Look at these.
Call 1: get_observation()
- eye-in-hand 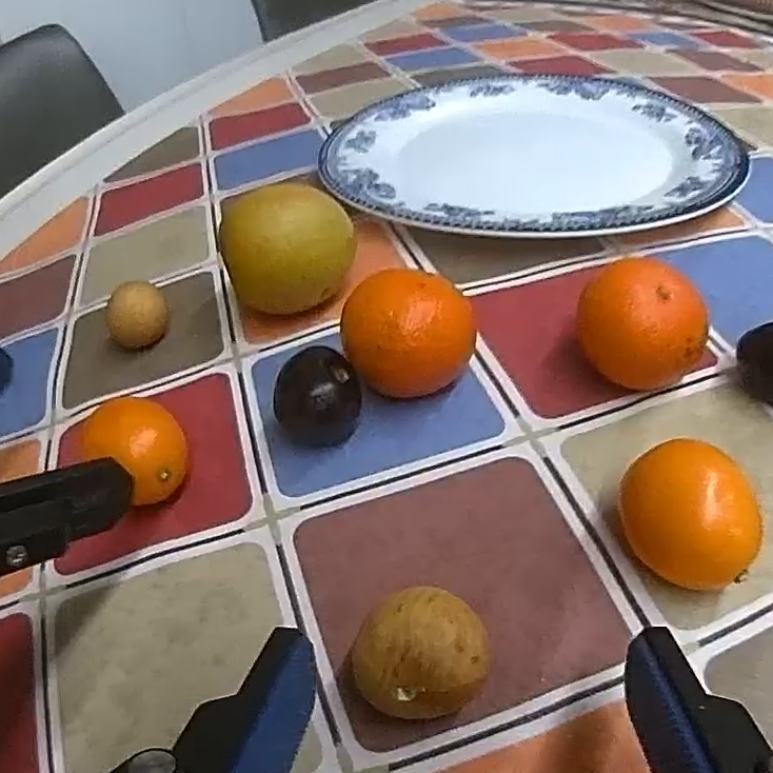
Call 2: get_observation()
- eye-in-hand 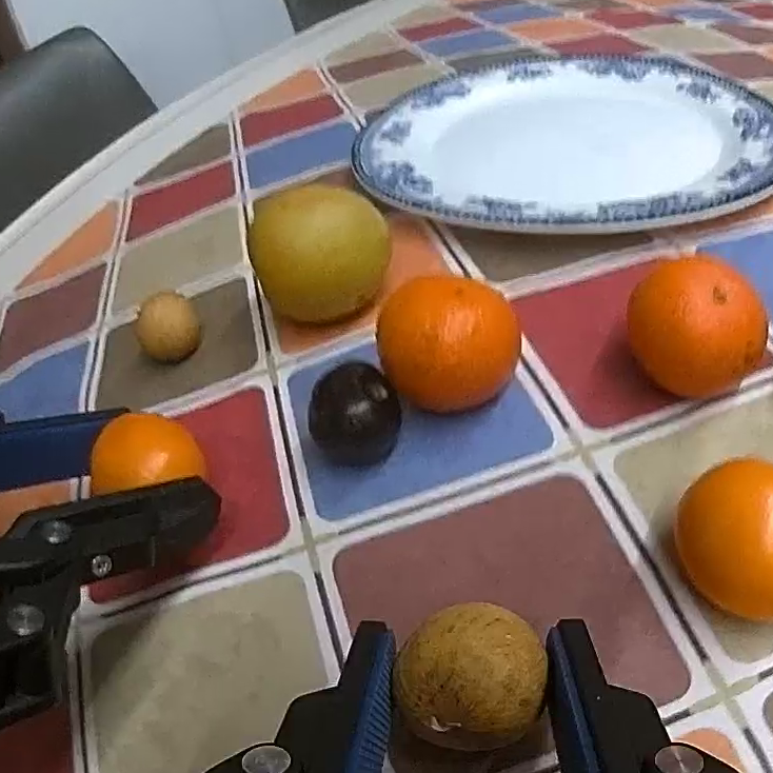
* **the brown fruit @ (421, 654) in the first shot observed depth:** 121 millimeters
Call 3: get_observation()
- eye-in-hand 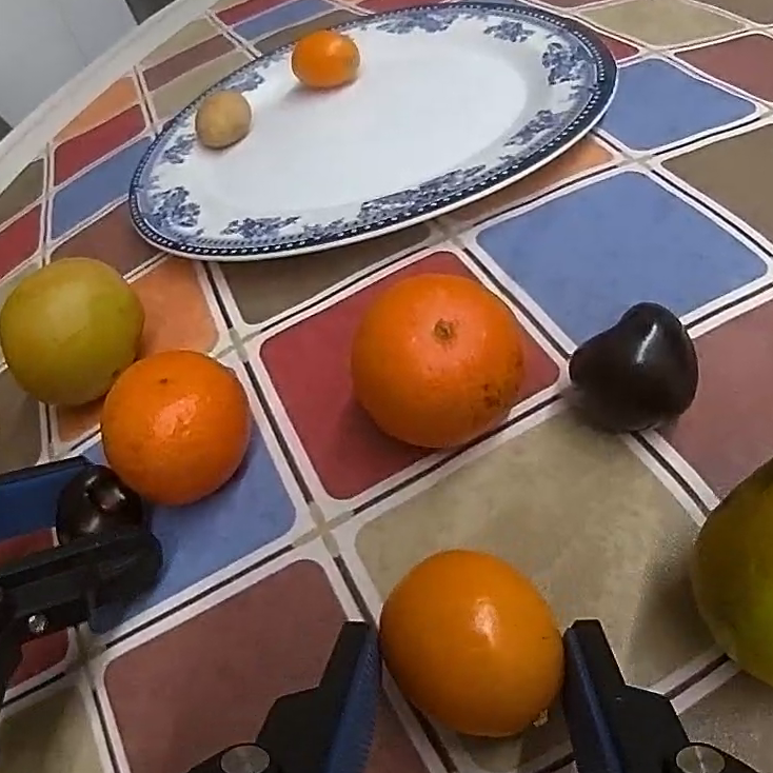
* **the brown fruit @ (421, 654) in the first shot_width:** 27 millimeters
